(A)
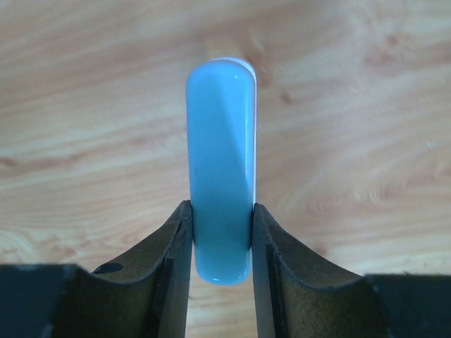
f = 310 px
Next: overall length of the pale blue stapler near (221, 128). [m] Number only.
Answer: 0.10
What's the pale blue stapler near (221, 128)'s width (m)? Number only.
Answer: 0.03
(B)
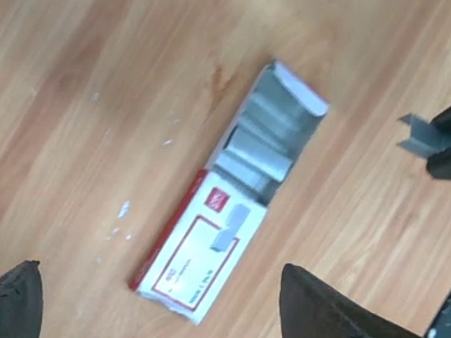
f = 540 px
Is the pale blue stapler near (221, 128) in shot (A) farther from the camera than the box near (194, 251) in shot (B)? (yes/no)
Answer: no
